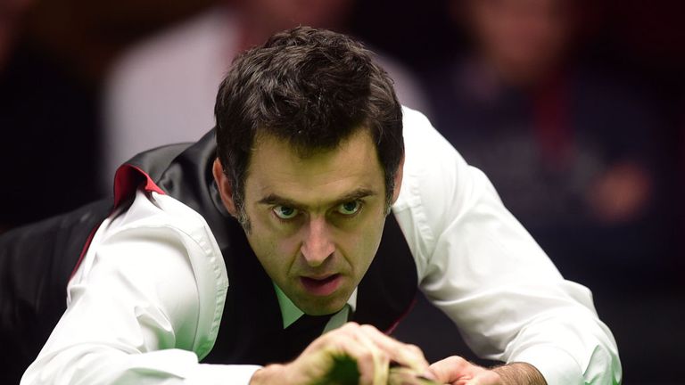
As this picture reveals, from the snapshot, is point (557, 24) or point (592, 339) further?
point (557, 24)

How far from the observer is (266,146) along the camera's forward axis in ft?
14.4

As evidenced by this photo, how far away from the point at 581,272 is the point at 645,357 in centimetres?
63

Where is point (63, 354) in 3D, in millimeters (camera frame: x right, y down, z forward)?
(-472, 274, 4008)

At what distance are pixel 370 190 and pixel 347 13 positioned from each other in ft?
13.4

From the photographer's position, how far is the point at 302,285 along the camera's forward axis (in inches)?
178

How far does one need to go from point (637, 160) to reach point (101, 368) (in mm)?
4753

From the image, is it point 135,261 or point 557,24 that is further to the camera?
point 557,24

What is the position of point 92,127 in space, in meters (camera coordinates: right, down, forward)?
(-0.88, -0.23, 8.29)

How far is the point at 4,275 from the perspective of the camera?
18.8ft

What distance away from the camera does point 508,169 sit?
832 centimetres

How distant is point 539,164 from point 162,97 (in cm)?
134

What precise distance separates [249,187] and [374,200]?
0.24 m

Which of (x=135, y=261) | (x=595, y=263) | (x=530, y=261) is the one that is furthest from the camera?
(x=595, y=263)

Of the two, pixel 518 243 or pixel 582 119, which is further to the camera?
pixel 582 119

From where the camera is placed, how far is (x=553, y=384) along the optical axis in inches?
181

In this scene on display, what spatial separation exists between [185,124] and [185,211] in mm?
3706

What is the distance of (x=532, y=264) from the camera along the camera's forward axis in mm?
5160

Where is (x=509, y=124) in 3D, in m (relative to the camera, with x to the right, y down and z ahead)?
(0.59, -0.24, 8.41)

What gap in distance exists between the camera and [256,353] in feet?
16.2

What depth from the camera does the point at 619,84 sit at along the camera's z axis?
8.51 metres

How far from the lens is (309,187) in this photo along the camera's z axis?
14.1ft

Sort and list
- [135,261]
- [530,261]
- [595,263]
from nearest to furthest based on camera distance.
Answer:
1. [135,261]
2. [530,261]
3. [595,263]
